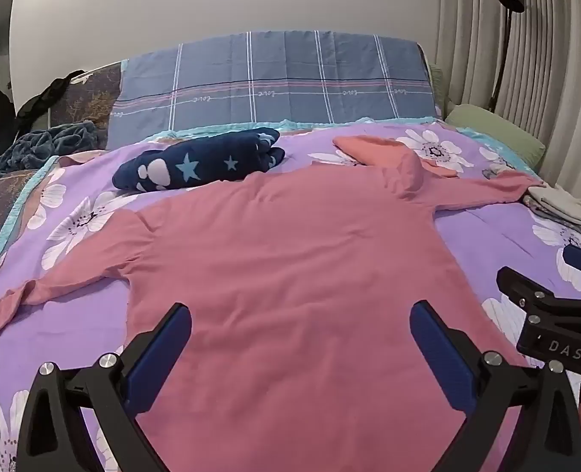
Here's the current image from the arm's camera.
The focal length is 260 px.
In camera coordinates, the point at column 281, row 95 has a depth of 0.938 metres.
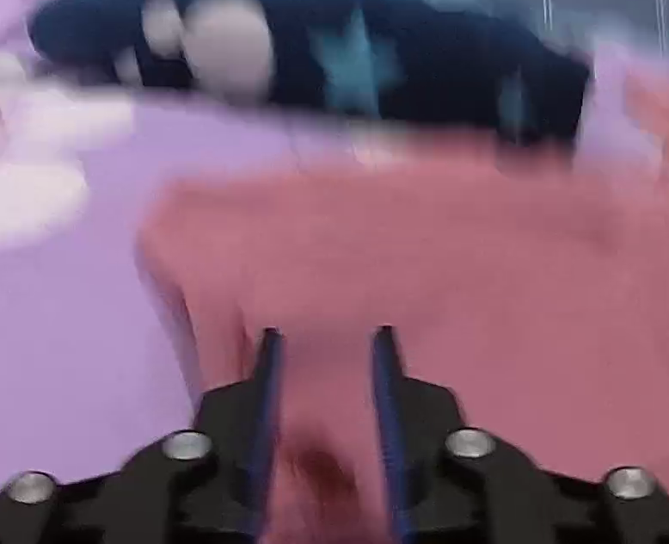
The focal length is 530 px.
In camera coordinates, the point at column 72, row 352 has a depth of 0.166 metres.
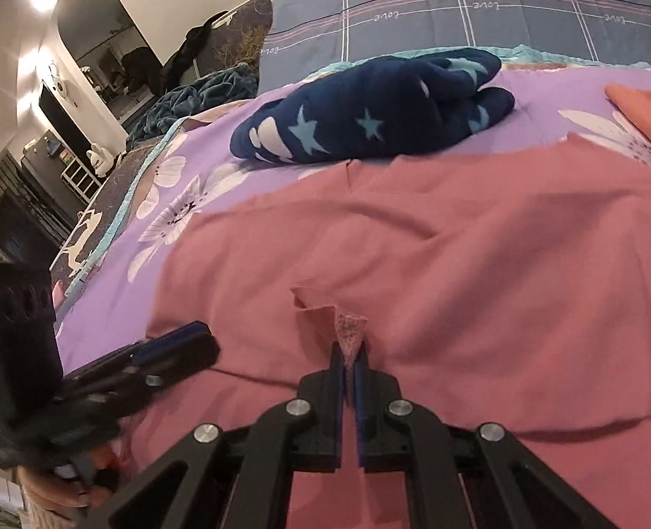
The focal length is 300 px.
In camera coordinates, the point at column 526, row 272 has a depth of 0.114 metres.
